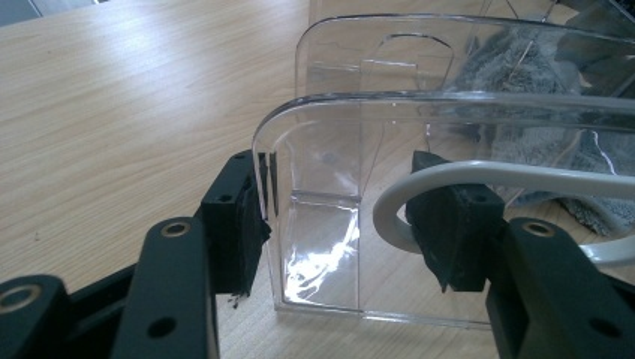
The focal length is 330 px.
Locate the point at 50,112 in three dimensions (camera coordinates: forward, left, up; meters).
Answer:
(0.265, 0.220, 0.055)

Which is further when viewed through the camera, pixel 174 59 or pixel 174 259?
pixel 174 59

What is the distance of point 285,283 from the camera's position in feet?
0.610

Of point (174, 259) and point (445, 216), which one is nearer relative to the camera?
point (174, 259)

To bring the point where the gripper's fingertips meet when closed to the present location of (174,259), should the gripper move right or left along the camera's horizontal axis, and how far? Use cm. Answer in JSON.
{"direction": "left", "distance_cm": 3.4}

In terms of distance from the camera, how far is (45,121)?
0.258 m

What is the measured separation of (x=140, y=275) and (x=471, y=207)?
0.073m

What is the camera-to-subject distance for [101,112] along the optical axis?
0.877 ft

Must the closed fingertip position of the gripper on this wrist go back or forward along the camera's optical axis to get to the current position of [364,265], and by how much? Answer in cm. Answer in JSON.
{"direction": "forward", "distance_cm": 8.7}

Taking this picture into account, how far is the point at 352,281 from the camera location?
0.189m

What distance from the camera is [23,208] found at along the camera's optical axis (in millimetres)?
209

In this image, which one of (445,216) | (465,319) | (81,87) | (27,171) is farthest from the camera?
(81,87)

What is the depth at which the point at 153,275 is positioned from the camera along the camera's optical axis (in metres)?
0.061

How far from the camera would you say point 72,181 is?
0.224m

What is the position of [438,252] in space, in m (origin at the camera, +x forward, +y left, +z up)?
(0.091, -0.034, -0.020)

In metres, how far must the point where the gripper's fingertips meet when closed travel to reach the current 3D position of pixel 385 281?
0.110

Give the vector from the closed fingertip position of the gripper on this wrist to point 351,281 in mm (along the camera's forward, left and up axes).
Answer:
(82, -15, -64)

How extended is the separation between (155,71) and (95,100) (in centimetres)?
5.9

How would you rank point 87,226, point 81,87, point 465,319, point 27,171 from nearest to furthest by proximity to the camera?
point 465,319 → point 87,226 → point 27,171 → point 81,87

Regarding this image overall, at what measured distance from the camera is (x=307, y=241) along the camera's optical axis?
202 millimetres

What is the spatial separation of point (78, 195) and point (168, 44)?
0.628 feet

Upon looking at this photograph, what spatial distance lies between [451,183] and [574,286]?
0.036 m

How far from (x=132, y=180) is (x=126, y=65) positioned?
14.7 cm

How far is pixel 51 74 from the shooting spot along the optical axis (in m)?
0.295

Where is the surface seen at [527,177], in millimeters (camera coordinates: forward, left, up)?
(83, -54, 1)

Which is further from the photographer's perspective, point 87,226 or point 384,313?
point 87,226
